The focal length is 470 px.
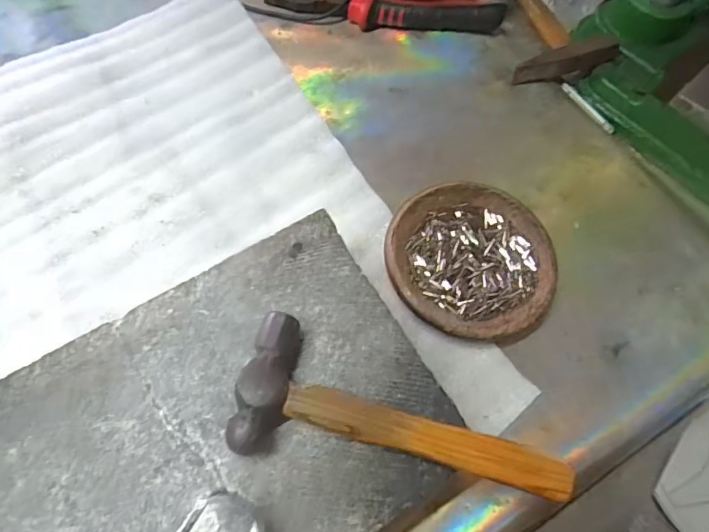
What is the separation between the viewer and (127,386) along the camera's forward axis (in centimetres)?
21.6

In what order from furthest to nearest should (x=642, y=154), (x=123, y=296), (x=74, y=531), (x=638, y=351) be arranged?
(x=642, y=154)
(x=638, y=351)
(x=123, y=296)
(x=74, y=531)

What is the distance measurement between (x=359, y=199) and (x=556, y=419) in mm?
191

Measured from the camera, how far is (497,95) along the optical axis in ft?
1.351

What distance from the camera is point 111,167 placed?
1.087ft

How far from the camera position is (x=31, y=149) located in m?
0.326

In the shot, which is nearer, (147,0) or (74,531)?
(74,531)

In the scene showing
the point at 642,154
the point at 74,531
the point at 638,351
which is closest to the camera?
the point at 74,531

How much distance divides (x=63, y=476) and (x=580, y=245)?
347mm

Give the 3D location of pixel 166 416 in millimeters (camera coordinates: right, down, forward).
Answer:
(-88, 71, 213)

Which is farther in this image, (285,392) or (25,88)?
(25,88)

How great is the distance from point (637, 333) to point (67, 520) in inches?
13.64

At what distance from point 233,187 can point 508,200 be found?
0.650 ft

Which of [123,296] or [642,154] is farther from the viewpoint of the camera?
[642,154]

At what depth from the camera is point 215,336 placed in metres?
0.232

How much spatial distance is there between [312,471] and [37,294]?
21.1 cm

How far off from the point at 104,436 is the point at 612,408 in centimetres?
28.8

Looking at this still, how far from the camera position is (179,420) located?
0.214m

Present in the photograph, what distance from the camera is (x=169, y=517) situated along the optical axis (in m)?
0.196

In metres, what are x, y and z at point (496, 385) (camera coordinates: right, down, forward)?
(0.088, 0.075, 0.302)

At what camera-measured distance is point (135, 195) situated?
0.323 m

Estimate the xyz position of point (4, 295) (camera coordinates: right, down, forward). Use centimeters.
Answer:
(-22.3, 1.9, 28.2)

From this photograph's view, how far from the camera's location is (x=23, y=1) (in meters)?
0.409
